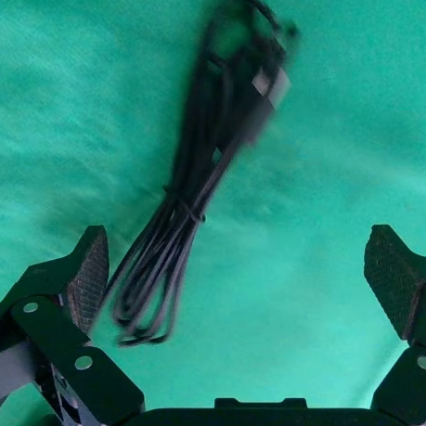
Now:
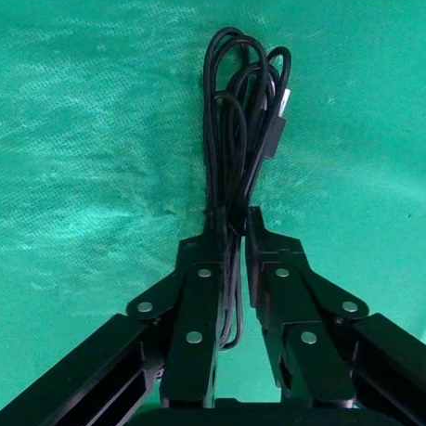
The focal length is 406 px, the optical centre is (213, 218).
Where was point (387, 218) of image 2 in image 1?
[381, 210]
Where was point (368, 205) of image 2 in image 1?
[363, 195]
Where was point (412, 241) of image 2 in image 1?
[406, 236]
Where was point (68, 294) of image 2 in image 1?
hidden
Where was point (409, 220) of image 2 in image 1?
[405, 213]
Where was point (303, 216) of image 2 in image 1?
[292, 204]
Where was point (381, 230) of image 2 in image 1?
[375, 223]
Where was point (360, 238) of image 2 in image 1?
[351, 230]
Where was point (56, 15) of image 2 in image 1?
out of view
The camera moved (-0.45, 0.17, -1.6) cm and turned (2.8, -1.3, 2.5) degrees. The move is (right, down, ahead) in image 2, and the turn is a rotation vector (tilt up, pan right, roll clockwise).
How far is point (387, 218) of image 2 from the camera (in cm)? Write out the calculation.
Match in image 1: (381, 210)
Lens distortion: small
Without the rotation = (381, 210) rotated by (-2.8, 1.3, -2.5) degrees = (392, 222)
Shift in x = 392 - 387 = 5 px, too small to triangulate
Estimated depth: about 19.8 cm
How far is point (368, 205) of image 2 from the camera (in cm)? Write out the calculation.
Match in image 1: (363, 195)
Lens distortion: small
Without the rotation = (363, 195) rotated by (-2.8, 1.3, -2.5) degrees = (373, 208)
Shift in x = 373 - 368 = 5 px, too small to triangulate
Estimated depth: about 19.2 cm
